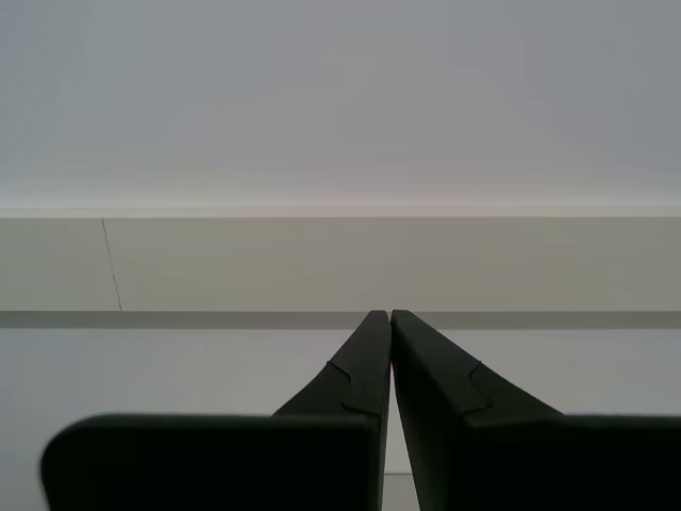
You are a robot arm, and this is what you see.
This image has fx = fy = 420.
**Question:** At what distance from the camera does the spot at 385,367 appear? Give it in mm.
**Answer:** 71mm

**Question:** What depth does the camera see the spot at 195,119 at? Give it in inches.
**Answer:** 15.1in

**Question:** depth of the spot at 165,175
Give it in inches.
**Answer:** 16.0in

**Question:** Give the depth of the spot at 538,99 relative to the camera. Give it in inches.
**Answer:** 15.0in

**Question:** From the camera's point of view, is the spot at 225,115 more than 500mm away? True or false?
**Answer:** false

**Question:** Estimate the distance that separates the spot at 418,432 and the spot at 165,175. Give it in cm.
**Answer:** 39.6cm

